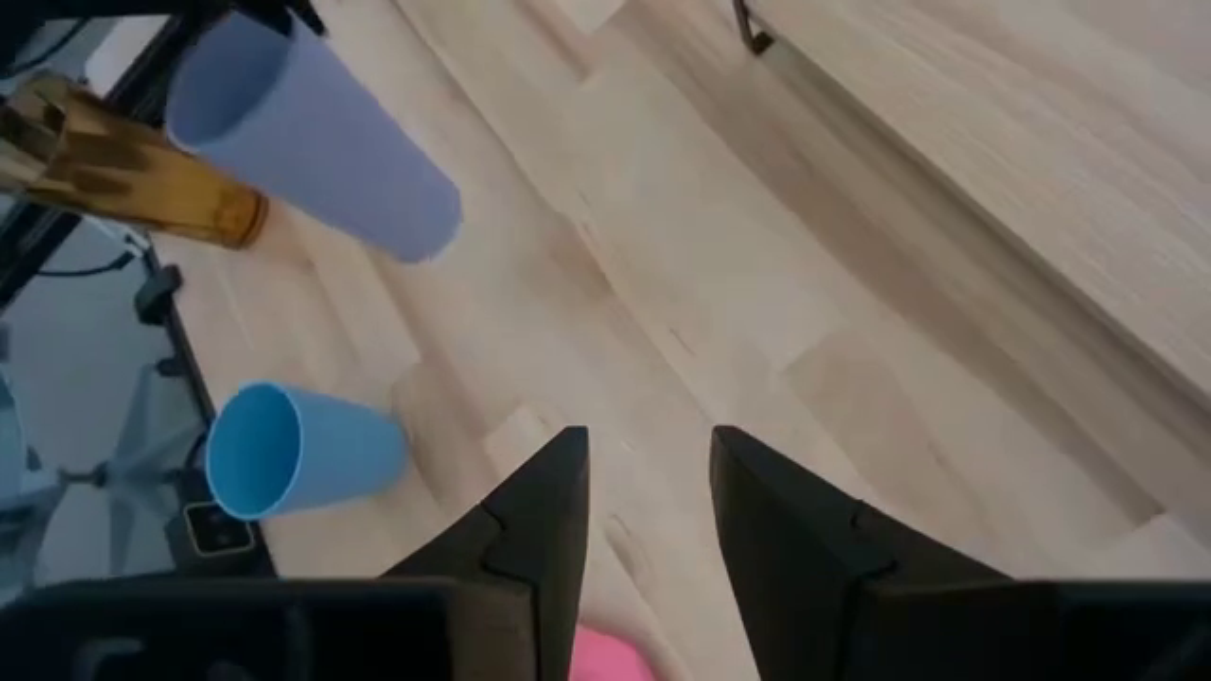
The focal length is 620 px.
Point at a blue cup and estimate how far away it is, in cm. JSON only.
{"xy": [305, 451], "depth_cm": 33.6}
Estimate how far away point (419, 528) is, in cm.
41.7
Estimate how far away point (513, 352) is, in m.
0.412
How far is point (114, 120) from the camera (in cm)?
42.9
